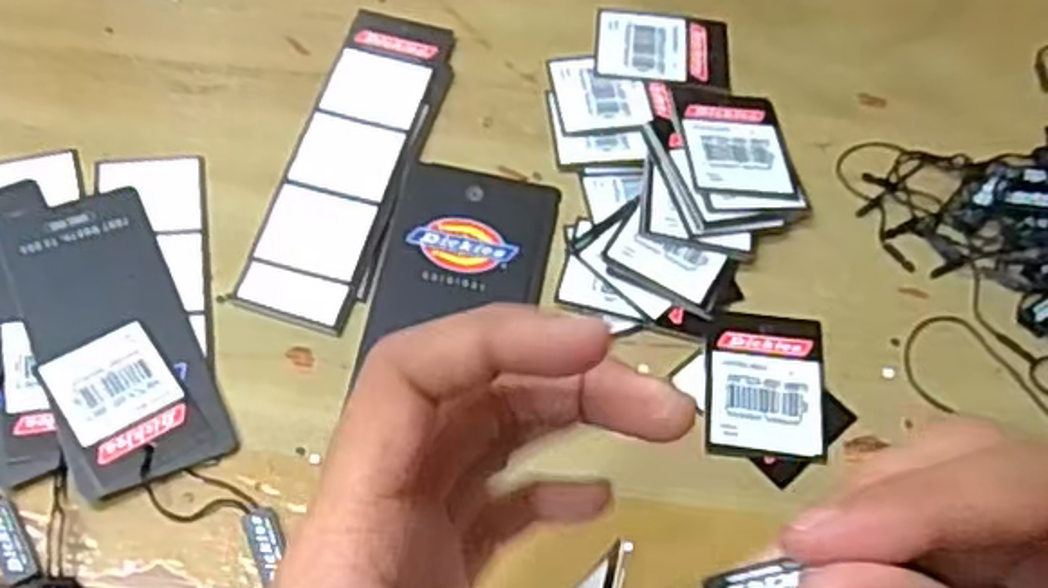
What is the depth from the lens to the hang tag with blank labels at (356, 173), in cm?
36.9
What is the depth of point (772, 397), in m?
0.331
